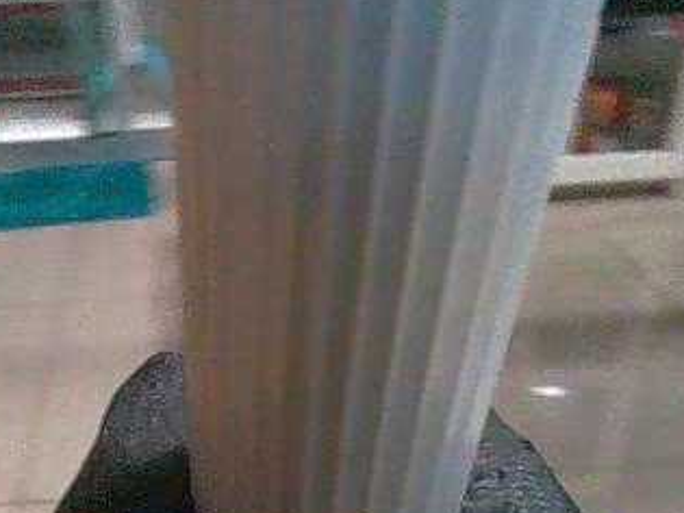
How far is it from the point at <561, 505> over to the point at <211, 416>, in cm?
Roughly 2.8 cm
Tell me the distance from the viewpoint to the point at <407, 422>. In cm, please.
Roughly 5.6 cm
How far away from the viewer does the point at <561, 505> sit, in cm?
Roughly 6.8 cm
